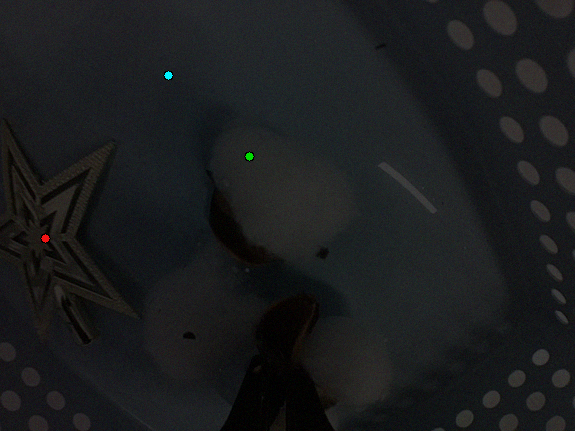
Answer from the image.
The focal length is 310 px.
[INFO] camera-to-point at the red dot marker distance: 8.9cm.
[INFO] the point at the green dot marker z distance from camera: 8.6cm.
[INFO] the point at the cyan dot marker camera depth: 8.2cm.
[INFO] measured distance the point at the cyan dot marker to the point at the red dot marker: 7.3cm.
